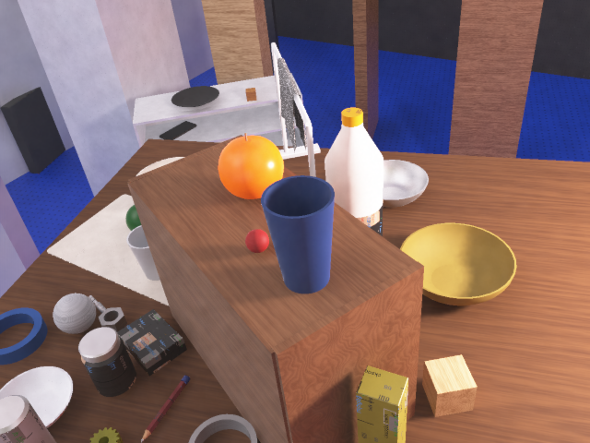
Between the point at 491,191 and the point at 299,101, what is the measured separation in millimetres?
474

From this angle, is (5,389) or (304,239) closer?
(304,239)

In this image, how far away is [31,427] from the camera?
65.2 centimetres

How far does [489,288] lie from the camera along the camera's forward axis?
0.892 meters

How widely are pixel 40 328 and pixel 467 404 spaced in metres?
0.679

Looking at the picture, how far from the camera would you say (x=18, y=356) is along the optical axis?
0.876 m

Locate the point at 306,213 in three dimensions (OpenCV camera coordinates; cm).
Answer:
(1.2, -0.8, 55.6)

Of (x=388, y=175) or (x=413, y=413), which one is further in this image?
(x=388, y=175)

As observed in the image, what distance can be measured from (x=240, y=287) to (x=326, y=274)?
93 mm

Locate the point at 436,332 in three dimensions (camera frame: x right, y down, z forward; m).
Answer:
(0.220, 0.172, 0.844)

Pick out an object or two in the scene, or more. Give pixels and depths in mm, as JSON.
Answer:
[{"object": "pencil", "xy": [166, 407], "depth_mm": 773}, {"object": "block", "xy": [449, 386], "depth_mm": 706}, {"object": "nut", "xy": [112, 316], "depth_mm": 928}, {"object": "bowl", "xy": [402, 183], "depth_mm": 1158}]

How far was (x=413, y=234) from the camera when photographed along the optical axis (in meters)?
0.954

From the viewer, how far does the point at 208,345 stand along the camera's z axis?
0.751 metres

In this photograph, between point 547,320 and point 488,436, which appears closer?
point 488,436

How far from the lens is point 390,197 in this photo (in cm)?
113.0

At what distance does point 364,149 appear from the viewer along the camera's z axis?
0.786 m

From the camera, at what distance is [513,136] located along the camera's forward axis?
2.463 meters

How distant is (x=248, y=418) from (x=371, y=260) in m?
0.301
